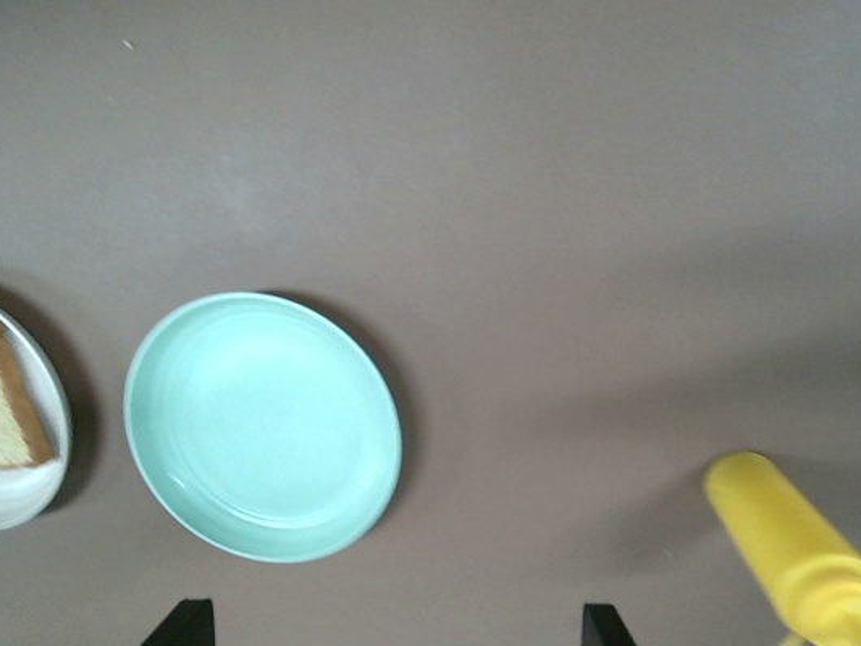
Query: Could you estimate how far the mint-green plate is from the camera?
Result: The camera is 45.4 cm from the mint-green plate.
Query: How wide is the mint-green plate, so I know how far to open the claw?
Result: I'd say 20.0 cm.
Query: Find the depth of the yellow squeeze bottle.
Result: I'd say 28.2 cm.
